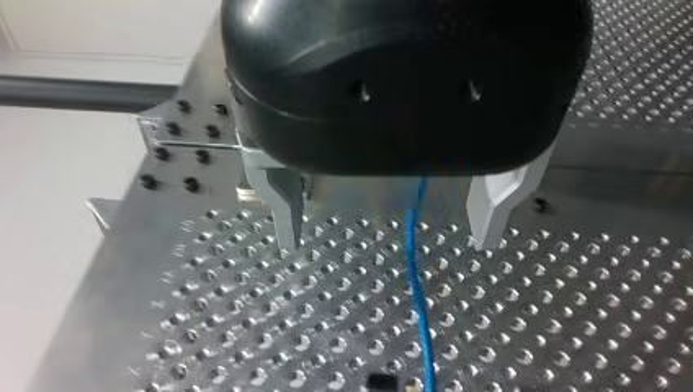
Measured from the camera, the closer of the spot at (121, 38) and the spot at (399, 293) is the spot at (399, 293).
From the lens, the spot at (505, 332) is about 27.8 cm away.
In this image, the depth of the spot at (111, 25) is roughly 159.2 cm.
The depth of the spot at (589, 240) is 32.8 cm.
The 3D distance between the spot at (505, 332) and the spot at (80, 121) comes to 153.5 cm.
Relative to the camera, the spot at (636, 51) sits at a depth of 50.6 cm.
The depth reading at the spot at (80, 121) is 148.2 cm.
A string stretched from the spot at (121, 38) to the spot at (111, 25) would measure 4.9 cm.
